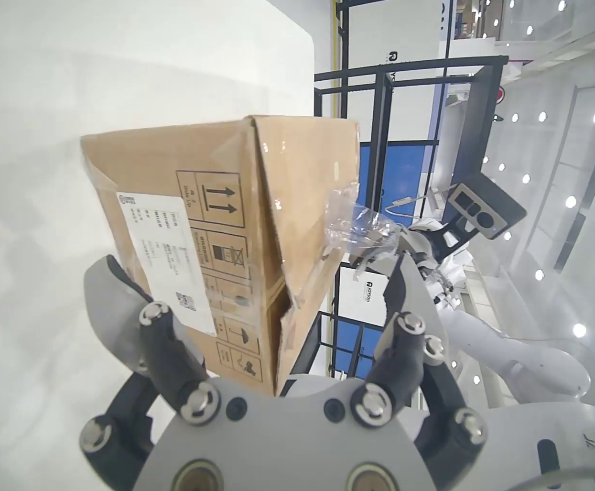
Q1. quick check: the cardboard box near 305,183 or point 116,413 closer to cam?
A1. The nearer one is point 116,413.

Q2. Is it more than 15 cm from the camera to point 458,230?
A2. yes

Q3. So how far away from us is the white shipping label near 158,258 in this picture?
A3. Maybe 17.5 cm.

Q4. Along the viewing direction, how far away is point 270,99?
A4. Depth: 40.1 cm.

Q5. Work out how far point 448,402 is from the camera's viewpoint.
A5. Its depth is about 7.0 cm.

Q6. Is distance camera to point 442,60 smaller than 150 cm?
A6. yes

